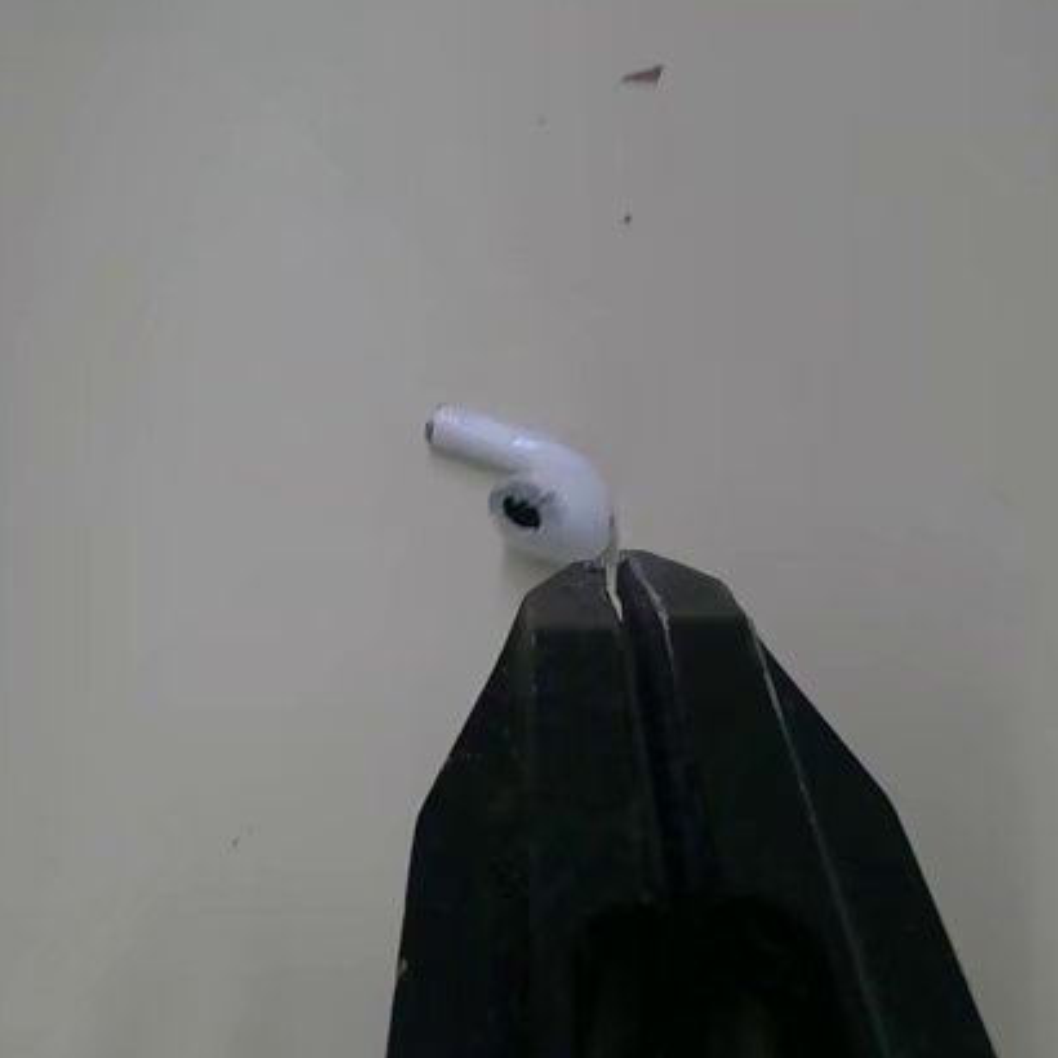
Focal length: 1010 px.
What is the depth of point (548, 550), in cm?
13.3
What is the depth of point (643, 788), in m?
0.064
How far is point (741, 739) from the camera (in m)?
0.065
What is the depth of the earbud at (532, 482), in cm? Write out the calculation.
Real span ~ 2.7 cm
Endpoints: (474, 411), (595, 559)
Apparent span = sqrt((595 - 474)**2 + (559 - 411)**2) = 191 px
Depth = focal length * real span / apparent span = 1010 * 2.7 / 191 = 14.3 cm
